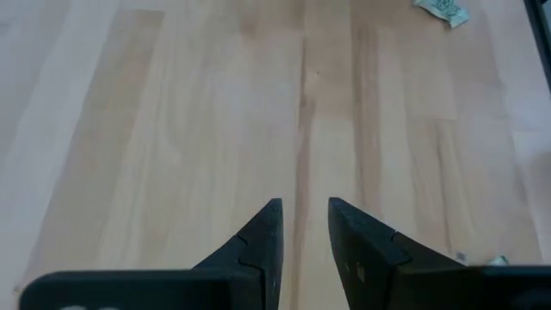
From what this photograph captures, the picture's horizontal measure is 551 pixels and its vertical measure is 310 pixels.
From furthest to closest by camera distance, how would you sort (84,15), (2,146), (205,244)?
(84,15)
(2,146)
(205,244)

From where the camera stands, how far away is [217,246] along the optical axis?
202mm

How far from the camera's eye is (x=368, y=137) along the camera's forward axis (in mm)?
235

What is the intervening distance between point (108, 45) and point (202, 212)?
18.6cm

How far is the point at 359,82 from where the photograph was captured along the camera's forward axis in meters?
0.254

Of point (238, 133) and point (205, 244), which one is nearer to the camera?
point (205, 244)

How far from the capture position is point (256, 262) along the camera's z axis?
0.198ft

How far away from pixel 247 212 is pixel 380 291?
15.4 centimetres

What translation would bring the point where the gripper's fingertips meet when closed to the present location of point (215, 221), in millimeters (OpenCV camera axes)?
(-57, 29, 99)

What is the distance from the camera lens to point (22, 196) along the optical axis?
0.210 meters

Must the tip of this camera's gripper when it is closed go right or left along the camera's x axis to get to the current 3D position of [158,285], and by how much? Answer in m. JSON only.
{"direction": "left", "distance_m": 0.025}

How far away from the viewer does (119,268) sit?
195 millimetres

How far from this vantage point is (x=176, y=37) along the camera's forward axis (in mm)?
266

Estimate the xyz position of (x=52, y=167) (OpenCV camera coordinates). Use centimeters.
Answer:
(-17.9, 0.7, 21.9)

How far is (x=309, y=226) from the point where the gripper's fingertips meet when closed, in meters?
0.105

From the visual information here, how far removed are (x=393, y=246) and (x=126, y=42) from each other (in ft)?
0.956

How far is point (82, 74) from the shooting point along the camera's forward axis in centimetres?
24.9

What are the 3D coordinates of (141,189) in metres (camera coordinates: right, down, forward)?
(-0.106, 0.025, 0.215)

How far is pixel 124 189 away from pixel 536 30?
1.370 ft

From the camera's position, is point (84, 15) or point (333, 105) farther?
point (84, 15)

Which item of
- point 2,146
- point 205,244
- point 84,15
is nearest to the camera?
point 205,244

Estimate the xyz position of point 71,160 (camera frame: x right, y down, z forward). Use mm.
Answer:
(-165, 2, 221)

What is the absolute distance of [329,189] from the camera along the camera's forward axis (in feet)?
0.717

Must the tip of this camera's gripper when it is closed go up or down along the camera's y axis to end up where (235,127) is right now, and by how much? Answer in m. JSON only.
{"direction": "up", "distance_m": 0.044}

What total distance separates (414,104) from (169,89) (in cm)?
21.9

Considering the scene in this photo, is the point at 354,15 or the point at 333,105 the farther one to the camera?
the point at 354,15

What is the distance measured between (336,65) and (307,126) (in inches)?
2.77
